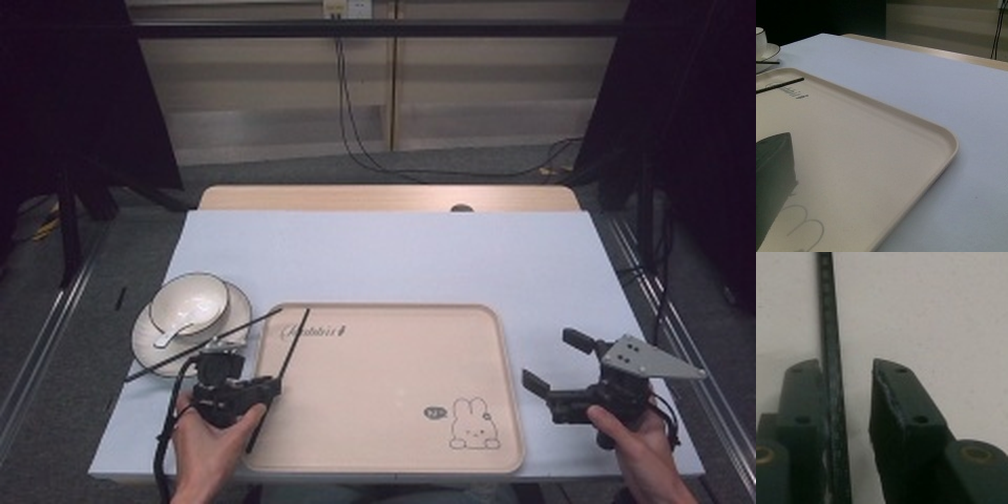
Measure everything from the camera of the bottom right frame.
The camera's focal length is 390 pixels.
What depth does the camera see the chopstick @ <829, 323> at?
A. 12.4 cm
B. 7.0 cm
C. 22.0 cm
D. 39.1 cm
A
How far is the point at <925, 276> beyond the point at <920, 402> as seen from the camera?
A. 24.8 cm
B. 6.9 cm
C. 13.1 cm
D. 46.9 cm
B
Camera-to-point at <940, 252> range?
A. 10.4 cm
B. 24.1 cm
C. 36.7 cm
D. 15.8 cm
D
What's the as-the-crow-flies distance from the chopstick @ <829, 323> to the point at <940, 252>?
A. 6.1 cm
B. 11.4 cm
A
